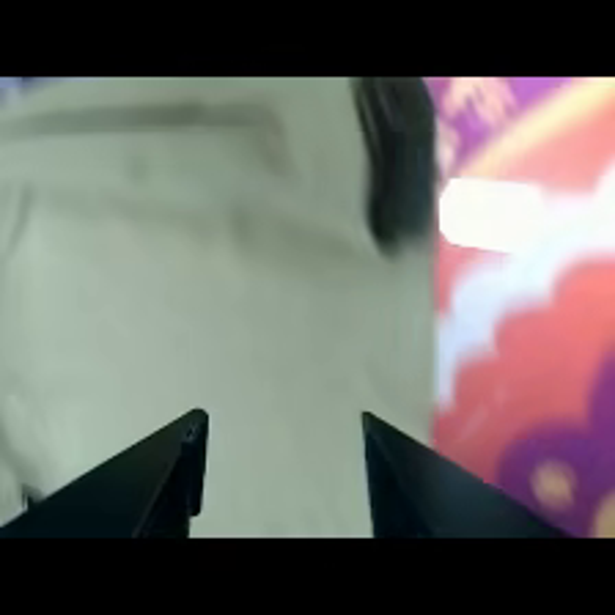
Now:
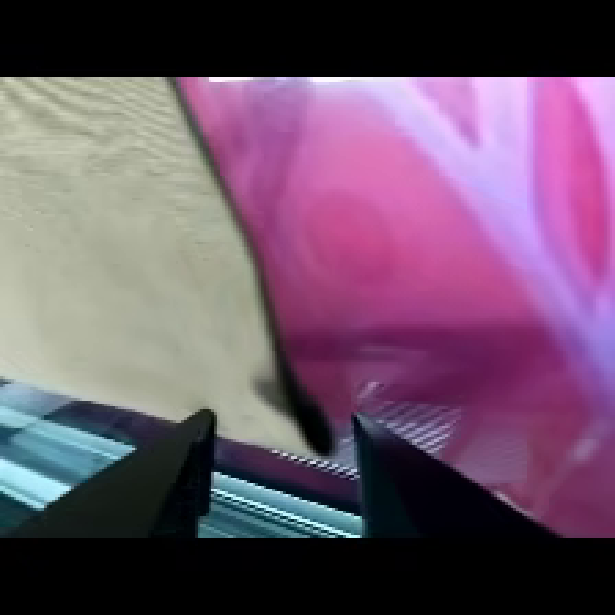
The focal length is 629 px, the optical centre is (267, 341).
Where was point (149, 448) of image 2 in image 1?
on the gripper
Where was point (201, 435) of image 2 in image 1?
on the gripper
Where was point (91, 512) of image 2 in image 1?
on the gripper
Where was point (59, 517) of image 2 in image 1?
on the gripper
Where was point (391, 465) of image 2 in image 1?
on the gripper
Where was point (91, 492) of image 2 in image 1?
on the gripper
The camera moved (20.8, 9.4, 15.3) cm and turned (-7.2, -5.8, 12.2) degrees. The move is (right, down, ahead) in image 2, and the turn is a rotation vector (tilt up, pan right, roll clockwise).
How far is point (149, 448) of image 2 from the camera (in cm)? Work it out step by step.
In image 1: it moves with the camera, so can't triangulate
Depth by eye ≈ 13.5 cm
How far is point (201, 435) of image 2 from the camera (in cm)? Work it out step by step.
In image 1: it moves with the camera, so can't triangulate
Depth by eye ≈ 14.7 cm
